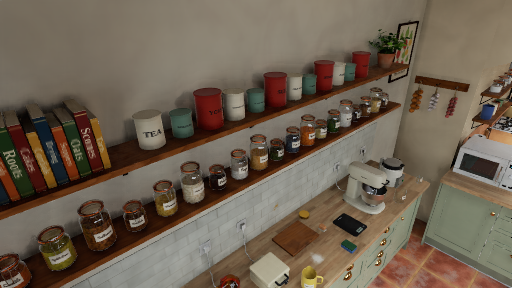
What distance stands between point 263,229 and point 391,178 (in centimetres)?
131.6

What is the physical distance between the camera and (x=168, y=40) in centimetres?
127.1

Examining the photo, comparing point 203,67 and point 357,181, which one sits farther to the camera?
point 357,181

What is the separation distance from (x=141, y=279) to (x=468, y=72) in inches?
127.67

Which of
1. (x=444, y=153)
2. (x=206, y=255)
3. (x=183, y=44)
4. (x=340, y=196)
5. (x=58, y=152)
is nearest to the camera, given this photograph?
(x=58, y=152)

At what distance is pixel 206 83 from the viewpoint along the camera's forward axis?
1472mm

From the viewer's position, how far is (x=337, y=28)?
203.9cm

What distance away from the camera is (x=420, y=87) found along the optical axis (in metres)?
3.134

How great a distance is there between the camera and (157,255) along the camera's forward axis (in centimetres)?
162.7

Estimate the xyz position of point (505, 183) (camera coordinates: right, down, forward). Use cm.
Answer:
(225.1, 35.6, 261.5)

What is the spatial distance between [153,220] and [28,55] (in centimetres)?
81.1

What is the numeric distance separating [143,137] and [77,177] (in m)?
0.277

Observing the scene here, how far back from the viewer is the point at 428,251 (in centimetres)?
318.5

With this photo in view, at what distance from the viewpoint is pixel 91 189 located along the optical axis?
49.67 inches

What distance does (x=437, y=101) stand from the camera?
120.17 inches

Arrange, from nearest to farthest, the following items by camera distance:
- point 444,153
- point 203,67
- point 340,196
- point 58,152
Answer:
point 58,152
point 203,67
point 340,196
point 444,153

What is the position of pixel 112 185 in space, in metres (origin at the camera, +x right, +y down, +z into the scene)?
(-0.653, 0.189, 1.319)

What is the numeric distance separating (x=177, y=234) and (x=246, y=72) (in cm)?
100.8

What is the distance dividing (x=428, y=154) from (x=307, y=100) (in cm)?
230.6

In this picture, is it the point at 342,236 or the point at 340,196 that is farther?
the point at 340,196

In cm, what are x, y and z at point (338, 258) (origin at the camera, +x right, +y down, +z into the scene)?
(57.2, 79.4, 201.1)

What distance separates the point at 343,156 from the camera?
2738 millimetres

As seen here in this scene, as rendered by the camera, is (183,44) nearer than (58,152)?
No
